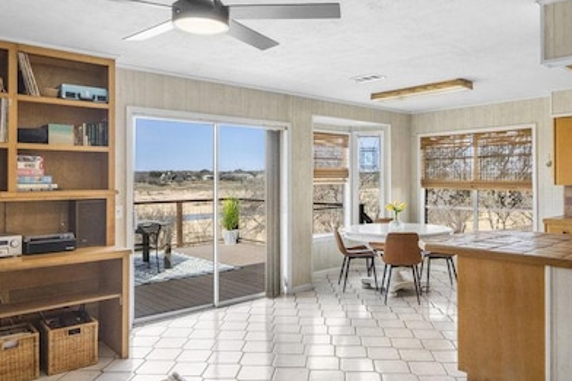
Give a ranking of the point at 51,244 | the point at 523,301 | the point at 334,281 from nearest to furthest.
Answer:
1. the point at 523,301
2. the point at 51,244
3. the point at 334,281

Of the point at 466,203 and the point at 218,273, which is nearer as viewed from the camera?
the point at 218,273

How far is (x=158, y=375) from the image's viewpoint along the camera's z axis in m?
3.55

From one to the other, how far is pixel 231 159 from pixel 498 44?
304cm

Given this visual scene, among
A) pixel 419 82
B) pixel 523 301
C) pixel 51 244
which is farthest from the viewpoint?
pixel 419 82

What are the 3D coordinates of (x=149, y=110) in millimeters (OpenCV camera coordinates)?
(-1305, -764, 4832)

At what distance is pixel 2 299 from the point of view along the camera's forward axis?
3.91 m

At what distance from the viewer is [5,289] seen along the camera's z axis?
154 inches

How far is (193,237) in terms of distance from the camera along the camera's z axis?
19.5ft

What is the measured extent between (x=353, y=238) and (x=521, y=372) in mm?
2958

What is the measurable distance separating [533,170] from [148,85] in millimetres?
4952

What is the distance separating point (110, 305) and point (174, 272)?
73.3 inches

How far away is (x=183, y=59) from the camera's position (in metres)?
4.49

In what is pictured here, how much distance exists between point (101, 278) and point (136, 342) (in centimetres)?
65

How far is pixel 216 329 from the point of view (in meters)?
4.65

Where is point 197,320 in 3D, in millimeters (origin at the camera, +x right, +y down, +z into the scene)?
(-898, 1345, 4956)

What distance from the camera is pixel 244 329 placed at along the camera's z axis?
463 cm

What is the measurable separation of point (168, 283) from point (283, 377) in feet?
9.74

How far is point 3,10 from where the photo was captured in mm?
3315

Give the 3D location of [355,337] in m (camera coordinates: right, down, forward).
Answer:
(0.63, 1.35, 4.26)

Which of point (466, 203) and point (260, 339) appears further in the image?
point (466, 203)

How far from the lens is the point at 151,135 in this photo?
4.99 meters

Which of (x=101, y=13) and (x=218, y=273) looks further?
(x=218, y=273)
